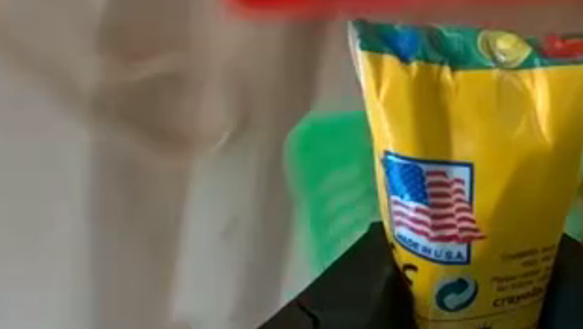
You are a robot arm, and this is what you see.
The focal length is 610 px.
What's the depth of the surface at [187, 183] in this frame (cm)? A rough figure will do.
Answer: 25cm
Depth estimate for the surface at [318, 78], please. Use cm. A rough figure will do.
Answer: 23cm
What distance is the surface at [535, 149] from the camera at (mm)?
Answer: 72mm
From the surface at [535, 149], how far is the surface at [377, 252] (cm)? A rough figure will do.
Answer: 3cm
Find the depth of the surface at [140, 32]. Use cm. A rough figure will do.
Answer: 25cm
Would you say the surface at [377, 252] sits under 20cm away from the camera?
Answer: yes
